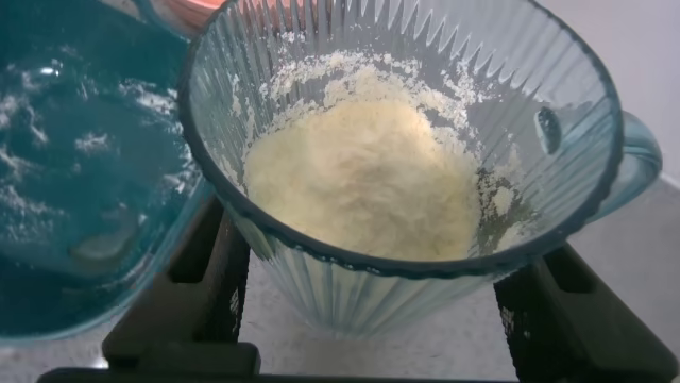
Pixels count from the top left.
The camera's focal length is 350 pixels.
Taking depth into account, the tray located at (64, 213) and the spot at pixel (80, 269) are 4.5 centimetres apart.
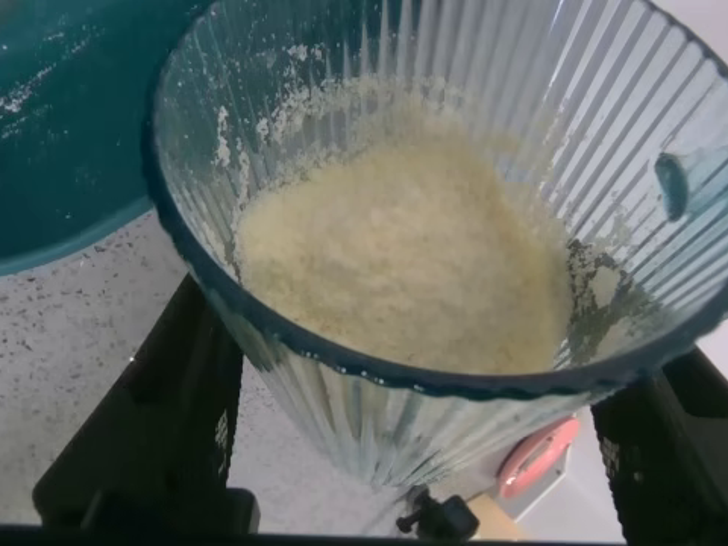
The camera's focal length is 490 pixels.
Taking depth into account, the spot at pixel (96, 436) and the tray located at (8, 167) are 11.6 centimetres apart.
